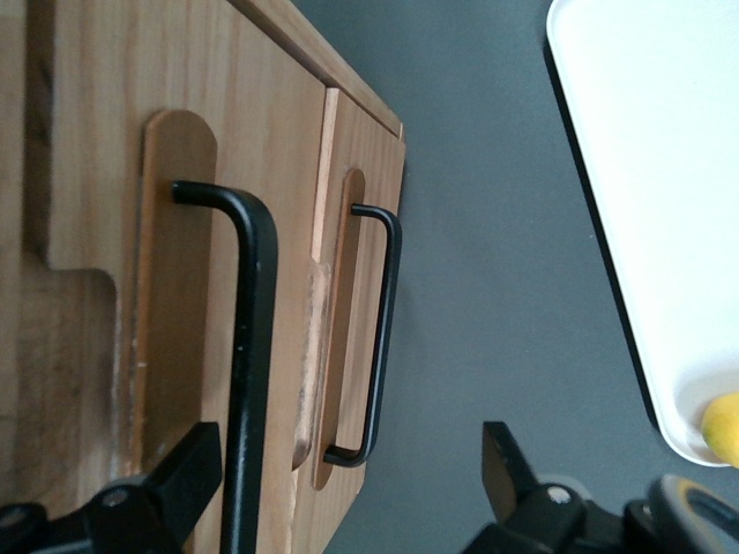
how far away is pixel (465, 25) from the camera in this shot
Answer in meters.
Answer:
0.365m
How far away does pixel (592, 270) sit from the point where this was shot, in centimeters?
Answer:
35.2cm
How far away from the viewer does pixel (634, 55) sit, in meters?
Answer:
0.327m
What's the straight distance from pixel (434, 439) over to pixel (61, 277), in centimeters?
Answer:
35.9cm
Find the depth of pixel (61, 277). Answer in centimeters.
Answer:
10.8cm
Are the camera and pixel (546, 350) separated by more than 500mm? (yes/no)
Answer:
no
